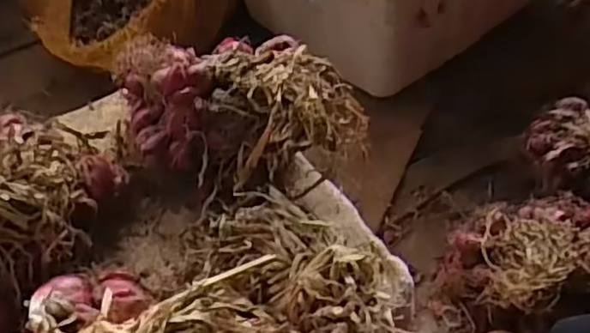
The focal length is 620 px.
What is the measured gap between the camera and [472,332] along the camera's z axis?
34.89 inches

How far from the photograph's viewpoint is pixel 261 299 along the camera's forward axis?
520mm

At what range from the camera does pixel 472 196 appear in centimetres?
104.2

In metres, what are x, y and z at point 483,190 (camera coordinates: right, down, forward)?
(0.317, 0.040, 1.044)

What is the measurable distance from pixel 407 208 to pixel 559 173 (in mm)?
239

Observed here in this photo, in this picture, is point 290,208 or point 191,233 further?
point 191,233

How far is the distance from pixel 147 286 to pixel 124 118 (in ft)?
0.604

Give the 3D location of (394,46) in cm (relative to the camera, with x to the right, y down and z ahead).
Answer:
(16.6, -20.1, 104.3)

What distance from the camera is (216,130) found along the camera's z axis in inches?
22.97

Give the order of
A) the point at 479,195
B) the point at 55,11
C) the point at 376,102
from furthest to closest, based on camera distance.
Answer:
the point at 55,11
the point at 376,102
the point at 479,195

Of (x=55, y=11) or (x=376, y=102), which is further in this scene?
(x=55, y=11)

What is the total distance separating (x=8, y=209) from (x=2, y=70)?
0.900 m

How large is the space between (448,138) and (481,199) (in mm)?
125

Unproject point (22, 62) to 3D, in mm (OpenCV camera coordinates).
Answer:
(-574, -220, 1309)

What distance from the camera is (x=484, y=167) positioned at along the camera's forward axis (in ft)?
3.438

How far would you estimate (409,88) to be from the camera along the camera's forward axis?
1148 mm

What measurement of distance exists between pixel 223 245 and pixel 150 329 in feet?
0.384

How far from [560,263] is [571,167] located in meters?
0.232

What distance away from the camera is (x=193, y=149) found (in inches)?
23.43

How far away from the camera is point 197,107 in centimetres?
57.3

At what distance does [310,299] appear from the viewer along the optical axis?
49.2 cm

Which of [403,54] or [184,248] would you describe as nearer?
[184,248]

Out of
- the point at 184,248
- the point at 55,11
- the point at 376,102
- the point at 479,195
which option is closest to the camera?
the point at 184,248
